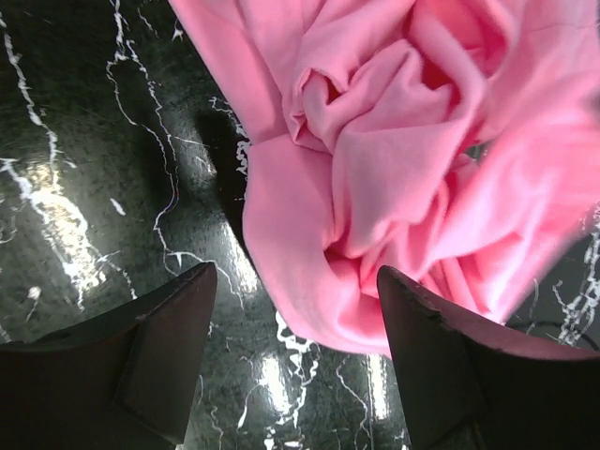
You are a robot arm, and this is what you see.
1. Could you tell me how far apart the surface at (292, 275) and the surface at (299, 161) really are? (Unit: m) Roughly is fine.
0.05
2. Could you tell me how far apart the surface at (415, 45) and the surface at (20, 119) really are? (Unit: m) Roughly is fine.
0.18
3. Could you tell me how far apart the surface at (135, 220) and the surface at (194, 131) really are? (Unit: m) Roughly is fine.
0.05
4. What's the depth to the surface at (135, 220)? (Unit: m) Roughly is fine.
0.19
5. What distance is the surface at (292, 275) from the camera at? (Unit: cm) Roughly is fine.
17
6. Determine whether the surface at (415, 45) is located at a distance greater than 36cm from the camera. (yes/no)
no
